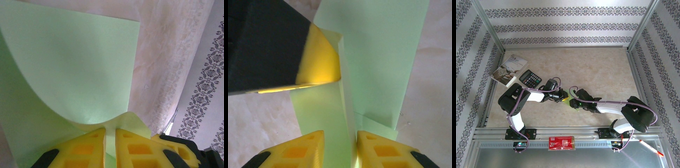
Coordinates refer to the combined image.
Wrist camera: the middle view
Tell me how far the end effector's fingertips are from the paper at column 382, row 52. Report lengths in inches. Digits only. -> 2.9
